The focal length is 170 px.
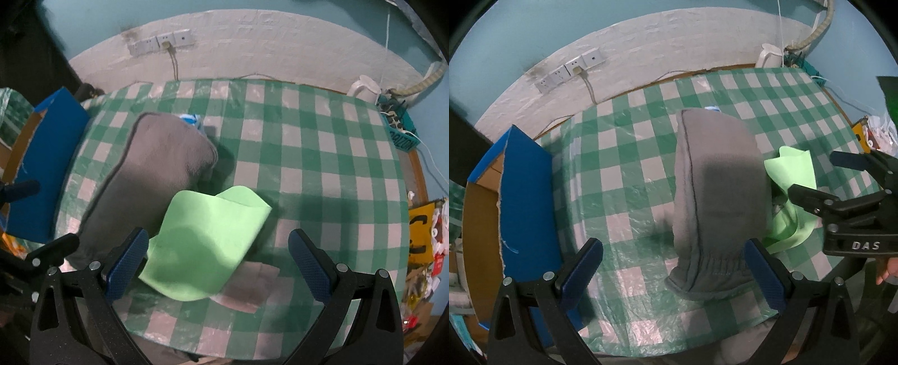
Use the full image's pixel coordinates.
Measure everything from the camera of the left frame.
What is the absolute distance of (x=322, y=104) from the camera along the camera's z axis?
0.23 meters

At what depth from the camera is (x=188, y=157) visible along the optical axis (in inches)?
6.68

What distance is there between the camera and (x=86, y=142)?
0.820 feet

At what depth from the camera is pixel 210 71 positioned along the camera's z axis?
29.16 inches

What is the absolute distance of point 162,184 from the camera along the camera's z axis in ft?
0.50

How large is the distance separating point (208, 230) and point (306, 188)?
142 mm

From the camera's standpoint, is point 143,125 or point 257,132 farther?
point 257,132

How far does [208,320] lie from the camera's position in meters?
0.14

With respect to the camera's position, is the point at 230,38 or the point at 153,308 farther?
the point at 230,38

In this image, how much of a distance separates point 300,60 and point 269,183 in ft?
2.43

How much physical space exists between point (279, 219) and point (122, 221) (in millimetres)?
170

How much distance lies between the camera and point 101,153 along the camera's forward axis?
24.7cm

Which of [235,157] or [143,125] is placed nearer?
[143,125]

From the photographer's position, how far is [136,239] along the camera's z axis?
0.09m

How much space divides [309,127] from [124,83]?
1.06 metres

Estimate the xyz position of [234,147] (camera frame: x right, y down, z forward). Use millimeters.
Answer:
(24, -49, 238)

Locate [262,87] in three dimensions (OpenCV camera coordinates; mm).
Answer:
(75, -157, 251)
